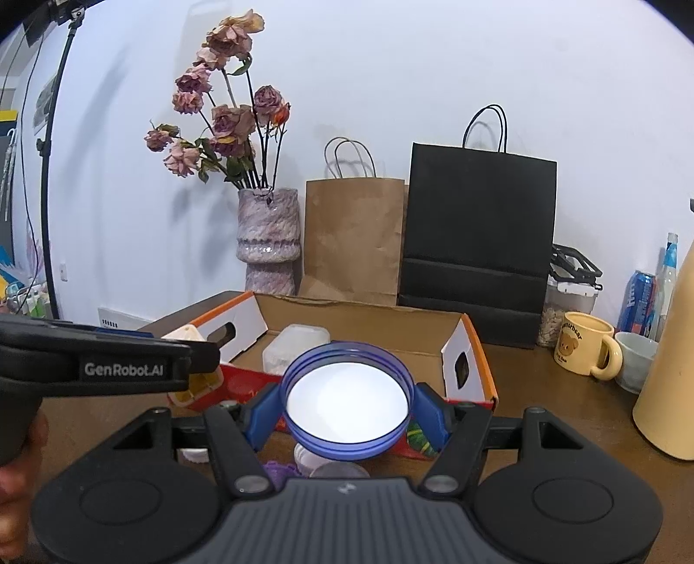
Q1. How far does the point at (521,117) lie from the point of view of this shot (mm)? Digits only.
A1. 485

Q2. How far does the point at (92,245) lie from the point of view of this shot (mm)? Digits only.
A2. 977

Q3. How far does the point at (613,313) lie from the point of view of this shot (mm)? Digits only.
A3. 535

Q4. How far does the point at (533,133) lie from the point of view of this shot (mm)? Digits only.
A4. 488

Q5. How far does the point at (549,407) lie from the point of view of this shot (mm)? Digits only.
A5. 338

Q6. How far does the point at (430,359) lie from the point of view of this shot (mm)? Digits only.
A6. 462

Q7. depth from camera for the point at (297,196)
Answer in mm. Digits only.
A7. 619

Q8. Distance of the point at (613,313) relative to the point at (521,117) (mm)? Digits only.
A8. 463

